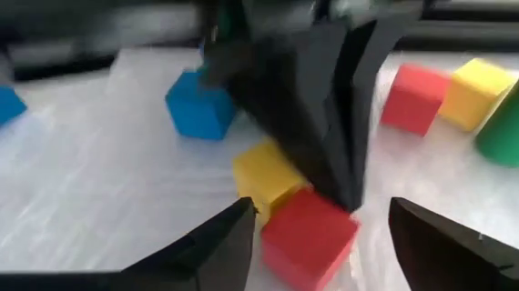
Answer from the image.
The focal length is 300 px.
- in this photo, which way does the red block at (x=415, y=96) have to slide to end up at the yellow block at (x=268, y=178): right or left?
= left
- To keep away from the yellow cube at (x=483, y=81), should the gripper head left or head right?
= left
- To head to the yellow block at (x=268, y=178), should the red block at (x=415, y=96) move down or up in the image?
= down
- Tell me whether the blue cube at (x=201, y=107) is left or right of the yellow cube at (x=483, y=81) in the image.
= left
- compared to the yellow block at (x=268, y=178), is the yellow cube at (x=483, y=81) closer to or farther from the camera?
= farther
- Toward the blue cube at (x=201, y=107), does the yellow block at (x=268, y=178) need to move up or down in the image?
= up
